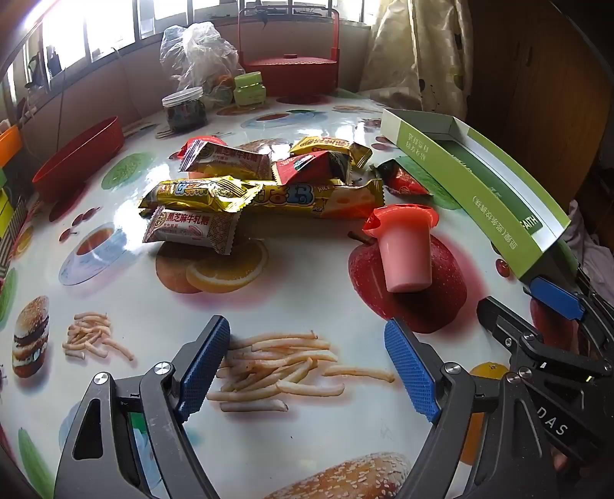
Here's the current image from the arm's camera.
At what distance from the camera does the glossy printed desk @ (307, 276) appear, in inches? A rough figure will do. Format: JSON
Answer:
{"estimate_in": 6}
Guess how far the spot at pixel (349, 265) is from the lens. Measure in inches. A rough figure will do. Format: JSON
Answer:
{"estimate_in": 6}
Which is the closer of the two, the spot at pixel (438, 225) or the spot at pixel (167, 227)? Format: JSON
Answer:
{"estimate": "spot at pixel (167, 227)"}
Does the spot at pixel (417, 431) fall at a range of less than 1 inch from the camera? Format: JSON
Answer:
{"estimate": false}
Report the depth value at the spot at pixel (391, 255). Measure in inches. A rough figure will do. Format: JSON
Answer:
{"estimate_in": 5}
